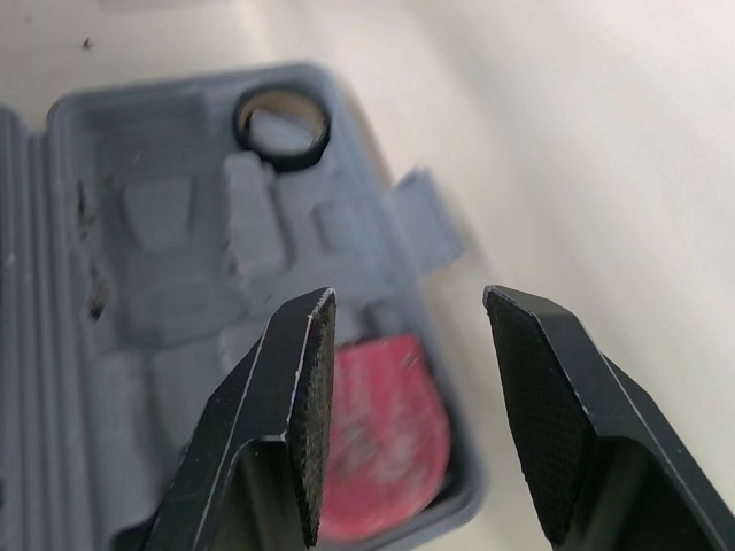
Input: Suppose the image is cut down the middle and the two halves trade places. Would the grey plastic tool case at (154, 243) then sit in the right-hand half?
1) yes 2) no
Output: 1
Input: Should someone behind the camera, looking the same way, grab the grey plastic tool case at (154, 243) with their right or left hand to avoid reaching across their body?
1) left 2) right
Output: 1
